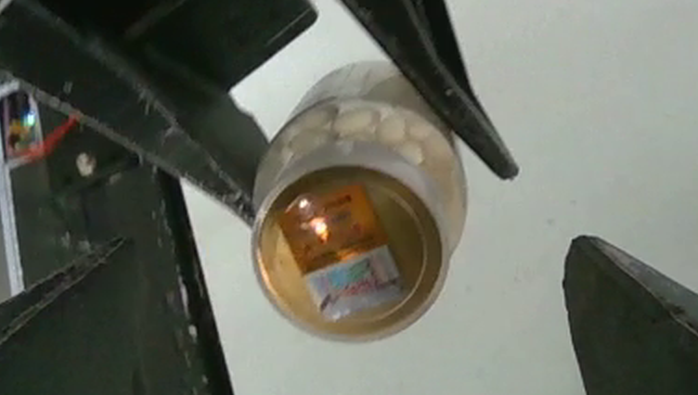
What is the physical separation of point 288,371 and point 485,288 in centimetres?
13.1

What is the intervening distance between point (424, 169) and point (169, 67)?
9.4 centimetres

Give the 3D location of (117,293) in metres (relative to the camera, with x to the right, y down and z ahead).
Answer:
(-0.038, 0.016, 0.132)

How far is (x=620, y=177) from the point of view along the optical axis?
46.8 cm

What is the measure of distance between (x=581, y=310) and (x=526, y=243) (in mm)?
342

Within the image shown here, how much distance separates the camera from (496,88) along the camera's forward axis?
20.17 inches

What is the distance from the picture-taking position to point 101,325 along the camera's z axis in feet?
0.407

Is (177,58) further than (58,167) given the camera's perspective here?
No

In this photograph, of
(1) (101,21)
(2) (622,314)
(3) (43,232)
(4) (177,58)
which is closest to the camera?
(2) (622,314)

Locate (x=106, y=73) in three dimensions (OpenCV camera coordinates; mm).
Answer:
(-59, -30, 193)

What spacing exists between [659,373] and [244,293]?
1.426 ft

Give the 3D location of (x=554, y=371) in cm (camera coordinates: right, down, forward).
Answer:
(11.4, 9.6, 44.6)

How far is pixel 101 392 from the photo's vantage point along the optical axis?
125 mm

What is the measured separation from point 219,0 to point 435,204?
3.91 inches

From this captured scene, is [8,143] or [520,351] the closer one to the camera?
[520,351]

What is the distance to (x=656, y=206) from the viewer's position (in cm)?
45.7

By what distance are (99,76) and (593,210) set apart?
1.130 ft

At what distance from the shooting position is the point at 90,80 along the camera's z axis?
193 mm

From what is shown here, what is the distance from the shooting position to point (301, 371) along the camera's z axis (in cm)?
49.3

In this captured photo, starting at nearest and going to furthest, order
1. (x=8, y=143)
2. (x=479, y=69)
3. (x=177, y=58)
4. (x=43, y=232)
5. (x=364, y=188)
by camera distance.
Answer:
(x=364, y=188) → (x=177, y=58) → (x=479, y=69) → (x=43, y=232) → (x=8, y=143)

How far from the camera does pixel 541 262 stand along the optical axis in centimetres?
46.7

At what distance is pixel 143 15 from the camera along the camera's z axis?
0.214 meters

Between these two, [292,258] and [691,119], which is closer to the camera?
[292,258]
